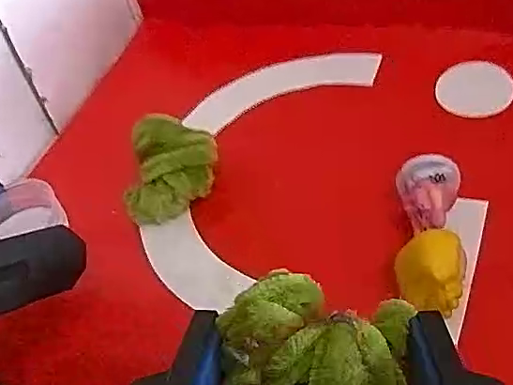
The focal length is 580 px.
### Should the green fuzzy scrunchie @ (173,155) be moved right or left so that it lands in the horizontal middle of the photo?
right

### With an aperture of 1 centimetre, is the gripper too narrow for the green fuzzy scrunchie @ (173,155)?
yes

